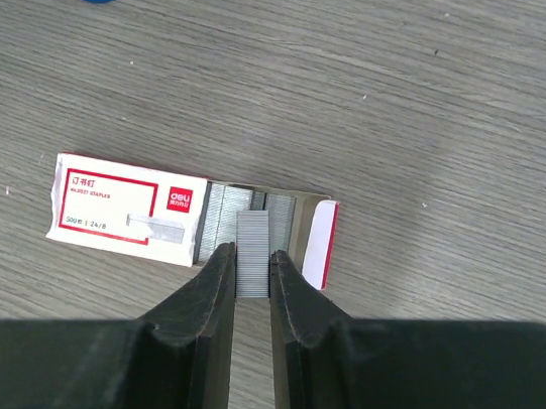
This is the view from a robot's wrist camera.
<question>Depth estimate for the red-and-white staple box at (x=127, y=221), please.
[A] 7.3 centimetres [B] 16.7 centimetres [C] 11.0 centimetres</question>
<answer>[B]</answer>
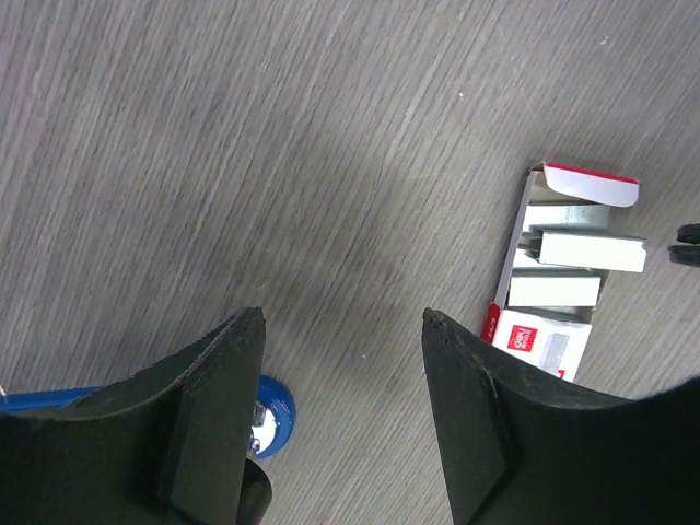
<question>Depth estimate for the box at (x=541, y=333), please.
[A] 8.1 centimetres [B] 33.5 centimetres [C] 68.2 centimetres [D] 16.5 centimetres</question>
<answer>[D]</answer>
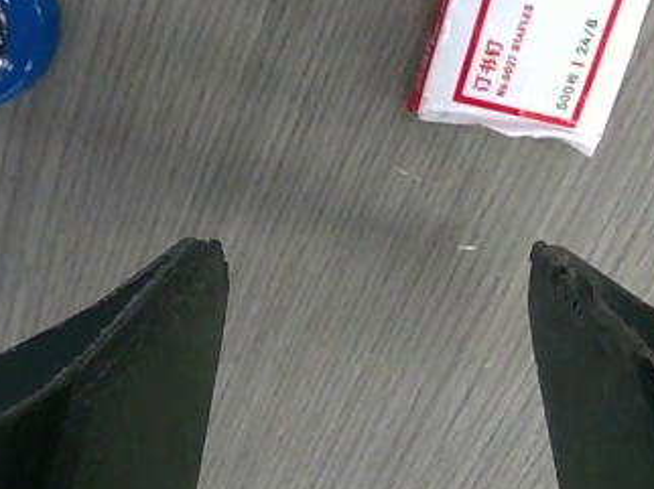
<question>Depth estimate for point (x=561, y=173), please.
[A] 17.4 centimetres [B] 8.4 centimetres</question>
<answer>[A]</answer>
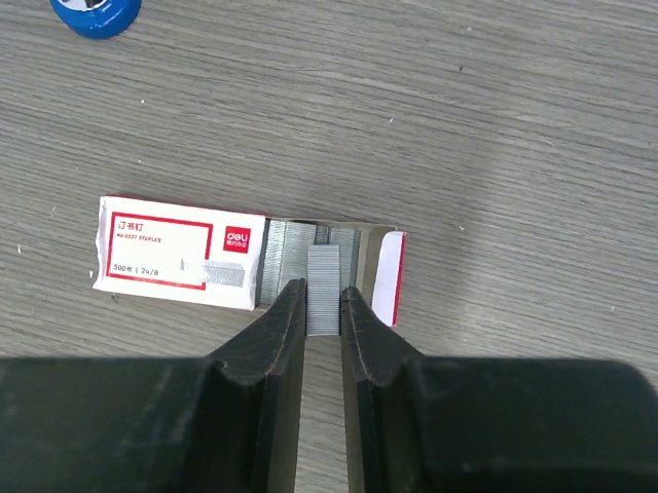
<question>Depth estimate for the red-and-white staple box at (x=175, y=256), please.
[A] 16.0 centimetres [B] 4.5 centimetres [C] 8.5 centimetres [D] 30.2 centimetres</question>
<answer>[A]</answer>
